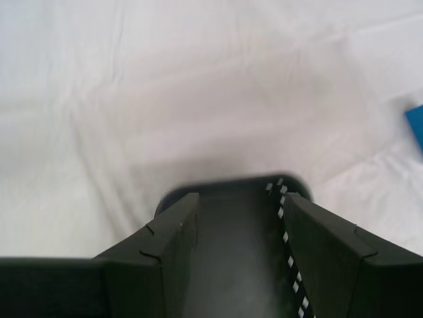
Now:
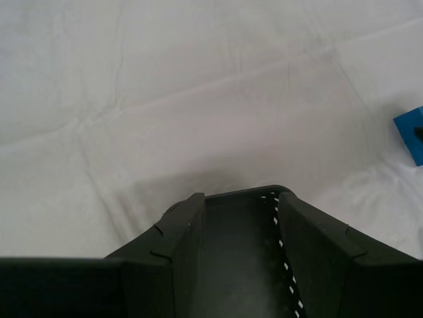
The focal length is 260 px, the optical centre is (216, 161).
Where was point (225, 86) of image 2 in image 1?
[230, 69]
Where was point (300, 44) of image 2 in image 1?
[309, 30]
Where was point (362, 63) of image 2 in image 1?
[373, 54]
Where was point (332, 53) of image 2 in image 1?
[342, 42]
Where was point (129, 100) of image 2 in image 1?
[128, 78]
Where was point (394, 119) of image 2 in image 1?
[406, 113]
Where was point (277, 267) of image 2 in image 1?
[281, 262]
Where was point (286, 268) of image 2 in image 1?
[291, 263]
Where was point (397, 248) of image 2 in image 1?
[406, 246]
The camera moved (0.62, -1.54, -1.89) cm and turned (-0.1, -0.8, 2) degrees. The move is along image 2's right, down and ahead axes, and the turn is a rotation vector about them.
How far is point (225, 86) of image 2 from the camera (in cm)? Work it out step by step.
Same point in image 1: (230, 69)
Lens distortion: small
Without the rotation = (230, 69) rotated by (0.1, 0.8, -2) degrees = (230, 68)
Disparity in y = 68 - 86 = -18 px
Pixels from centre = 68 - 161 = -93 px
Depth = (focal length · move down - pixels from centre · move ahead) / disparity = (260 · (-1.54) - (-93) · (-1.89)) / (-18) = (-400.4 - 175.77) / (-18) = -576.17 / (-18) = 32.0 cm
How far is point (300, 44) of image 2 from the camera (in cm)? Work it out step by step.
Same point in image 1: (309, 30)
Lens distortion: small
Without the rotation = (309, 30) rotated by (0.1, 0.8, -2) degrees = (309, 26)
Disparity in y = 26 - 44 = -18 px
Pixels from centre = 26 - 161 = -135 px
Depth = (focal length · move down - pixels from centre · move ahead) / disparity = (260 · (-1.54) - (-135) · (-1.89)) / (-18) = (-400.4 - 255.15) / (-18) = -655.55 / (-18) = 36.4 cm
